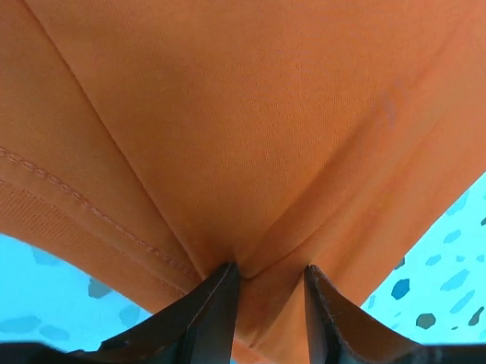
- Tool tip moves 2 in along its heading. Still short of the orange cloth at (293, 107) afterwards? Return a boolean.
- false
